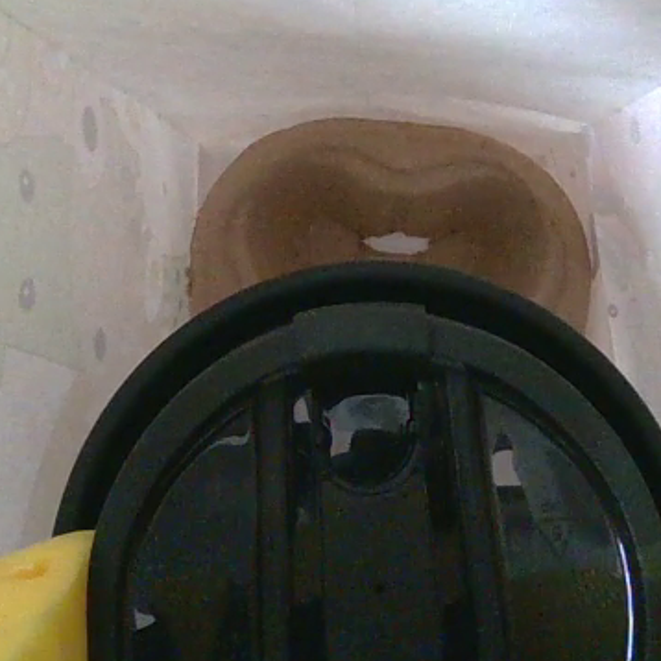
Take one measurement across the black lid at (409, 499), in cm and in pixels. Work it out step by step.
Actual size ≈ 7.5 cm
Opposite edges: (65, 502), (656, 498)
Apparent size = √((656 - 65)² + (502 - 498)²) = 591 px
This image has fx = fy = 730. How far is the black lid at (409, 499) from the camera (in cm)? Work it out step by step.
Distance = focal length × actual size / apparent size = 730 × 7.5 / 591 = 9.3 cm
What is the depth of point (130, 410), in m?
0.098
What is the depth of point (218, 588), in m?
0.084
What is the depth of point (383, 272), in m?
0.098
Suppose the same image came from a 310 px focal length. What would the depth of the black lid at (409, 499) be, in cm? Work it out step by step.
Distance = focal length × actual size / apparent size = 310 × 7.5 / 591 = 3.9 cm
